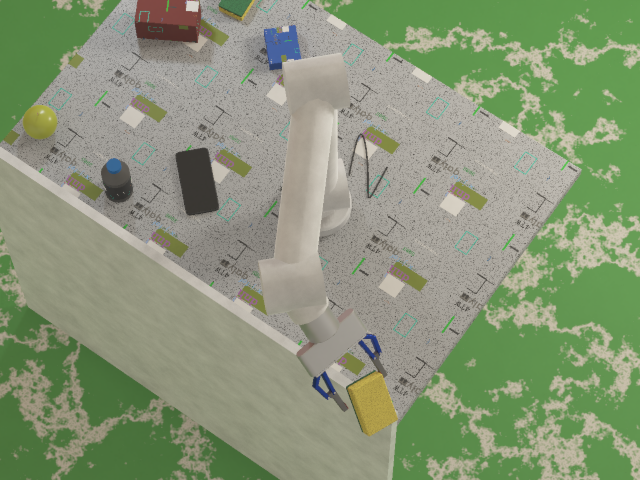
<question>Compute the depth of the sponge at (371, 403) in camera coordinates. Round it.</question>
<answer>That's 4.2 m.</answer>
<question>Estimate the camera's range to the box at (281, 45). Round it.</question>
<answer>That's 4.7 m.</answer>
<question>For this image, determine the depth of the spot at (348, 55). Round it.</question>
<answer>Estimated at 4.7 m.</answer>
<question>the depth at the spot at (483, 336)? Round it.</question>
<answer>Maybe 5.4 m.</answer>
